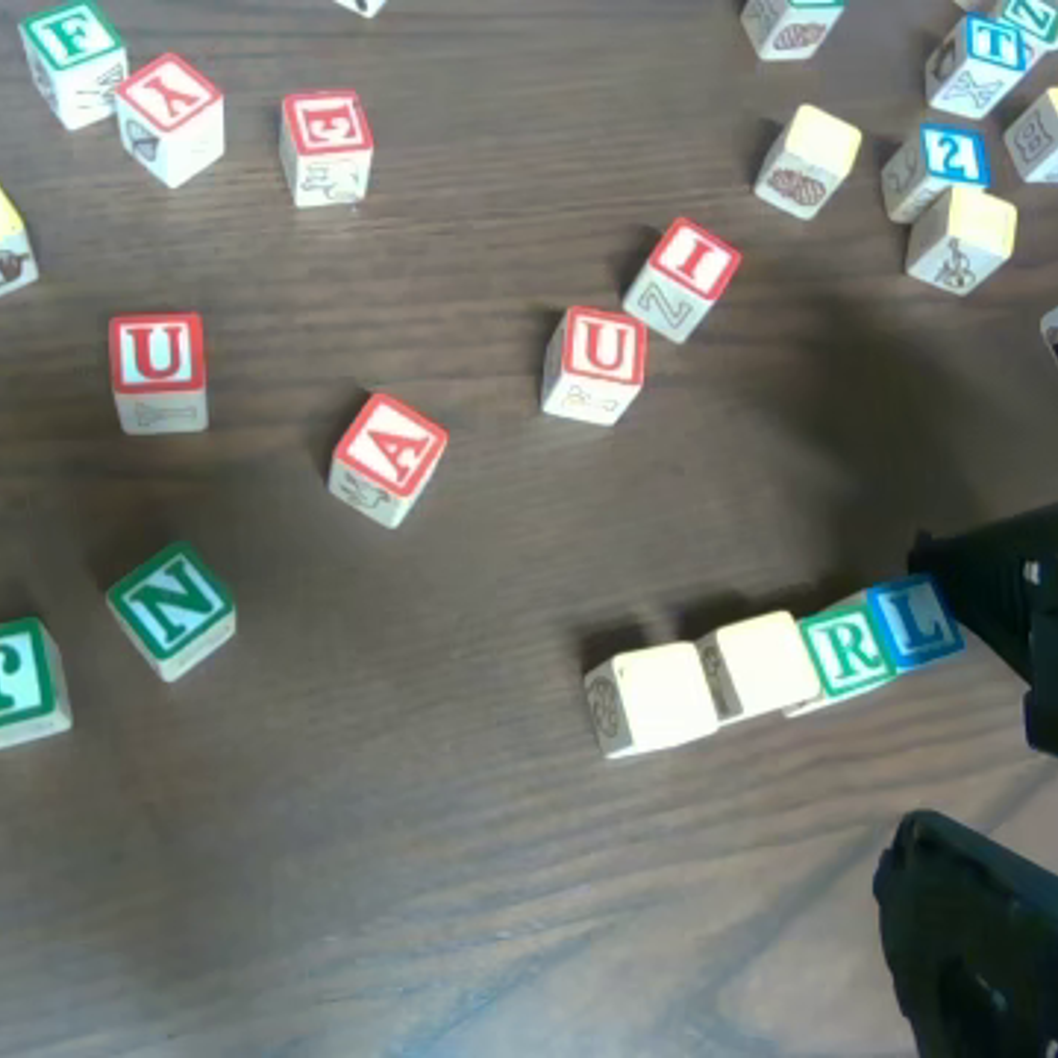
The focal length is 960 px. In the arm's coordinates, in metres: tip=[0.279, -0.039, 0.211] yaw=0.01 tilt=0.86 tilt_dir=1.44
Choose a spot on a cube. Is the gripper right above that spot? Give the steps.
Cube: at (389, 456)
Where the gripper would land: (288, 907)
Error right in the image: about 0.024 m
Error up in the image: about 0.138 m
Image right, in the arm's axes = (cos(yaw), sin(yaw)) = (cos(0.01), sin(0.01)) = (1.000, 0.010)
Image up, in the arm's axes = (-sin(yaw), cos(yaw)) = (-0.010, 1.000)
Move = error right * image right + error up * image up = 0.024 * (1.000, 0.010) + 0.138 * (-0.010, 1.000) = (0.023, 0.138) m
Goal = tip + move = (0.279, -0.039) + (0.023, 0.138) = (0.302, 0.099) m
Distance to move = sqrt(0.023^2 + 0.138^2) = 0.140 m
Lined up (within 0.02 m)? 0.140 >= 0.02, so no
